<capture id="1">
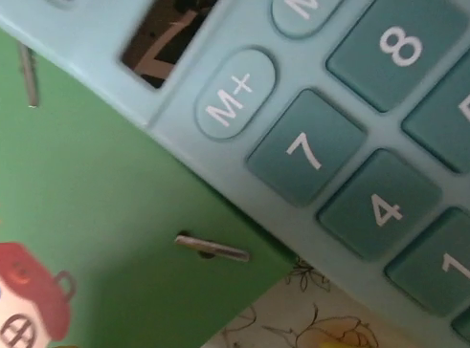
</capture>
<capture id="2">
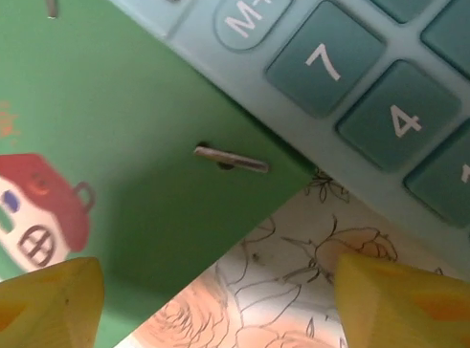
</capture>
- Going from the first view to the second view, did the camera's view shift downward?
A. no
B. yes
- B
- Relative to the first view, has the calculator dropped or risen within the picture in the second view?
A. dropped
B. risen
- B
